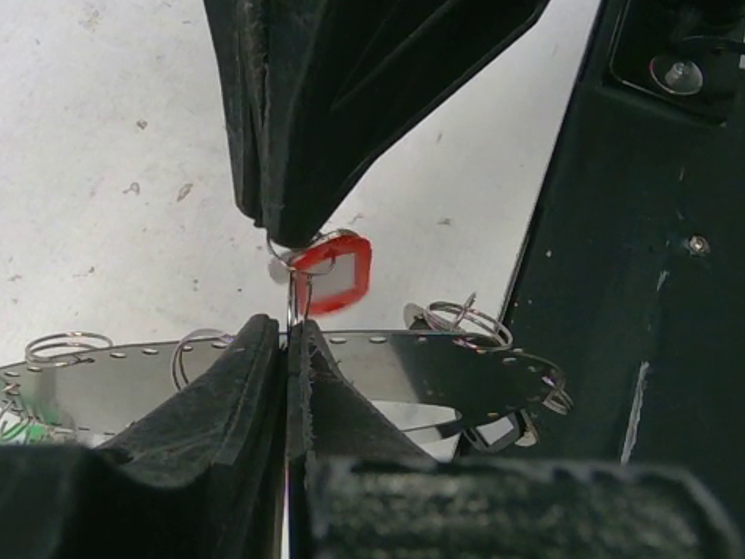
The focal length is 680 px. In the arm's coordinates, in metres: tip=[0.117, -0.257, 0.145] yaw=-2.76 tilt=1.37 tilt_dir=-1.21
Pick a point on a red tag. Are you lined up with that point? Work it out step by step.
Red tag: pixel (330, 267)
Going straight down, the gripper lands at: (262, 457)
Offset right in the picture ~ 0.011 m
Offset up in the picture ~ 0.019 m
Picture right, in the arm's axes = (cos(yaw), sin(yaw)) = (cos(-2.76), sin(-2.76)) = (-0.928, -0.372)
Picture up, in the arm's axes = (-sin(yaw), cos(yaw)) = (0.372, -0.928)
Move = offset right * picture right + offset up * picture up = 0.011 * (-0.928, -0.372) + 0.019 * (0.372, -0.928) = (-0.003, -0.022) m
Goal = tip + move = (0.117, -0.257) + (-0.003, -0.022) = (0.114, -0.279) m
Distance to move = sqrt((-0.003)**2 + (-0.022)**2) = 0.022 m
Lined up (within 0.02 m)? 0.022 >= 0.02, so no
